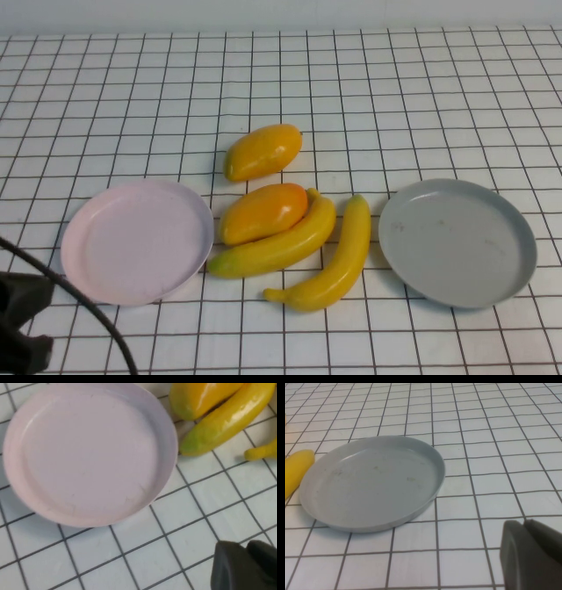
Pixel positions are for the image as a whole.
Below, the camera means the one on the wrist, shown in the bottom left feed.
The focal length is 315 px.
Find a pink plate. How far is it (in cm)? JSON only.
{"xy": [87, 446], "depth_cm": 34.6}
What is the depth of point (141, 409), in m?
0.364
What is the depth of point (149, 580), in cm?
30.4
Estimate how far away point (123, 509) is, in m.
0.324
